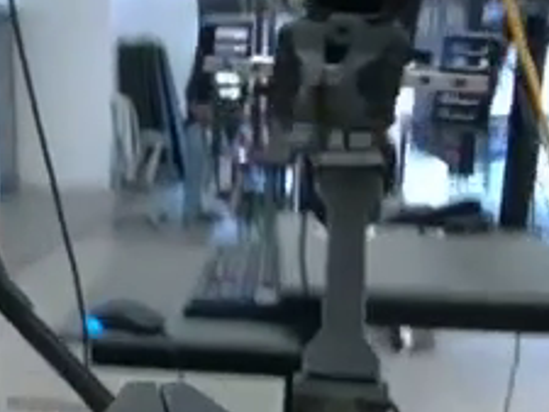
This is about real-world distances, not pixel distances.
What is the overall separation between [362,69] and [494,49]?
9.8 cm

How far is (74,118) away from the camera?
5.44 metres

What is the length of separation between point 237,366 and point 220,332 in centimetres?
6.0

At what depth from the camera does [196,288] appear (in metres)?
1.25

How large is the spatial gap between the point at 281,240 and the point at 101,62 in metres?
4.19

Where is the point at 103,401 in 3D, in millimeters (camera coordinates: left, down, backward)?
(164, 188, -745)

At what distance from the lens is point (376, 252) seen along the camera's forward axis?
4.360ft

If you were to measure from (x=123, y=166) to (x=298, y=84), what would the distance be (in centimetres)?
488.5

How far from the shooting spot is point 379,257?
130.9cm

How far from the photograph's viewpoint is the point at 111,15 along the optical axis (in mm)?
5350

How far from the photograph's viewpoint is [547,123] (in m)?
1.37

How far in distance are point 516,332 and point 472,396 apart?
2.31 m

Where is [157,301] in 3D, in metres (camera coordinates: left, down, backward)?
(0.181, 0.147, -1.219)

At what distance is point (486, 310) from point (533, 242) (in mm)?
401

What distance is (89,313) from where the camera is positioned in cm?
110.4

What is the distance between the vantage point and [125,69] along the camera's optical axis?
5.13m

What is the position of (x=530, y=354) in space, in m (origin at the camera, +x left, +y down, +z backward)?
(-1.108, 0.673, -3.827)

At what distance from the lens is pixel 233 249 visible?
147.1cm
